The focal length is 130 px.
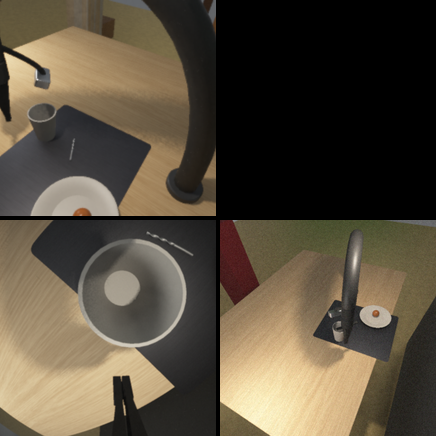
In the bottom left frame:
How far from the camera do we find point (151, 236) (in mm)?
147

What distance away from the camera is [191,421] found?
325mm

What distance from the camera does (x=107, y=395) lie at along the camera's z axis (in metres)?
0.24

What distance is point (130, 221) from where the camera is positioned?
0.14 meters

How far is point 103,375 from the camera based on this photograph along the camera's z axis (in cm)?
22.6

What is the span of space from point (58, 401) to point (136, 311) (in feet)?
0.87

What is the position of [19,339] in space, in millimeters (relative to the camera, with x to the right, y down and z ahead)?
(-162, 20, 203)

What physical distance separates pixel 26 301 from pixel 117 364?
0.18 meters

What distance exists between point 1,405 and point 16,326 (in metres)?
0.37

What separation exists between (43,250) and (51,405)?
1.084ft

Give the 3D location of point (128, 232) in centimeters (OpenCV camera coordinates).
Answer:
(2.8, -13.1, 14.6)

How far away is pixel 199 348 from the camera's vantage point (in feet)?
0.68

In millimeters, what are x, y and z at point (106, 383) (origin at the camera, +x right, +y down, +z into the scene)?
(-3, 106, 233)

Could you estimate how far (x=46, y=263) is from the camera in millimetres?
161

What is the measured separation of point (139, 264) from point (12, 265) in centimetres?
19.3

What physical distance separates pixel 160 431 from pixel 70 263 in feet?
1.99

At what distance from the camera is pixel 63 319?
190 millimetres

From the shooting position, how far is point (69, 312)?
18.7cm
